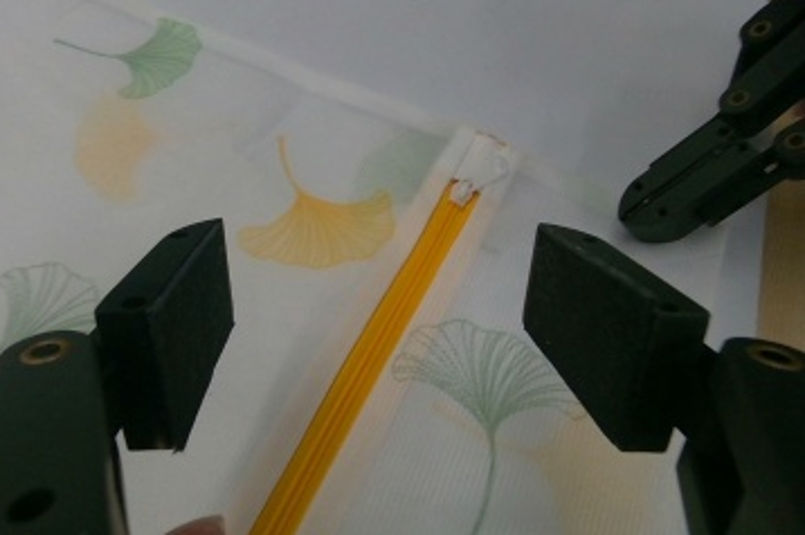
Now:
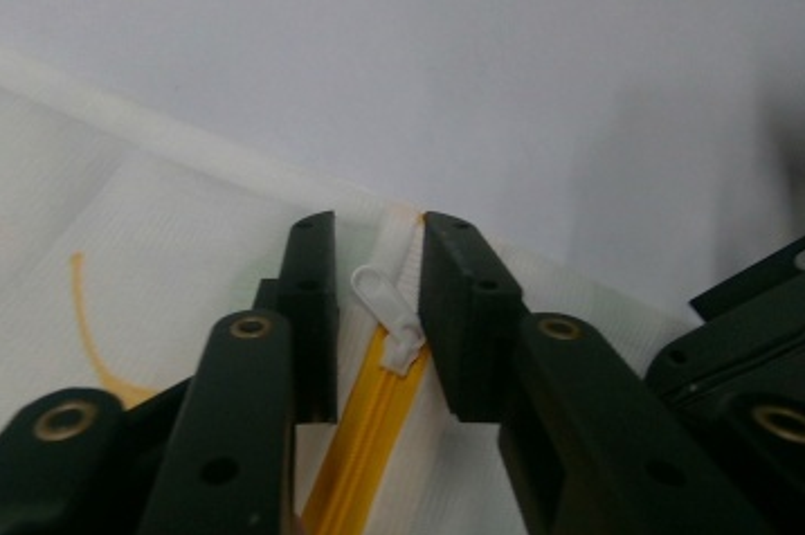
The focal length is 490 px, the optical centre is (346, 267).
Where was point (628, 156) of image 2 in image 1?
[618, 120]
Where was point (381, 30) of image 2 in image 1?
[457, 44]
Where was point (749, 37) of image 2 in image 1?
[712, 61]
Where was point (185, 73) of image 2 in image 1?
[339, 59]
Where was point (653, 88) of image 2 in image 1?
[638, 85]
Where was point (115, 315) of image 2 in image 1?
[303, 167]
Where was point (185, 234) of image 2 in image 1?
[341, 135]
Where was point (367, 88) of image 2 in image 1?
[448, 74]
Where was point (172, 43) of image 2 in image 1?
[331, 44]
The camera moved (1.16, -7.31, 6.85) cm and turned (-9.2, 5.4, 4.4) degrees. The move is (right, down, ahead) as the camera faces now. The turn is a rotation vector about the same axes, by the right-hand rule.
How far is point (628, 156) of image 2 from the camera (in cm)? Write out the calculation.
Same point in image 1: (618, 120)
Lens distortion: small
With the camera's turn undone = (618, 120) rotated by (9.2, -5.4, -4.4) degrees = (561, 19)
Parallax in y = 19 − 156 = -137 px
Pixels from centre = 19 − 267 = -248 px
Depth = (focal length × move down − pixels from centre × move ahead) / parallax = (490 × (-7.31) − (-248) × 6.85) / (-137) = (-3581.9 − (-1698.8)) / (-137) = -1883.1 / (-137) = 13.7 cm
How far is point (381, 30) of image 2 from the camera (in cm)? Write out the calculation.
Same point in image 1: (457, 44)
Lens distortion: small
With the camera's turn undone = (457, 44) rotated by (9.2, -5.4, -4.4) degrees = (396, -62)
Parallax in y = -62 − 30 = -92 px
Pixels from centre = -62 − 267 = -329 px
Depth = (focal length × move down − pixels from centre × move ahead) / parallax = (490 × (-7.31) − (-329) × 6.85) / (-92) = (-3581.9 − (-2253.65)) / (-92) = -1328.25 / (-92) = 14.4 cm
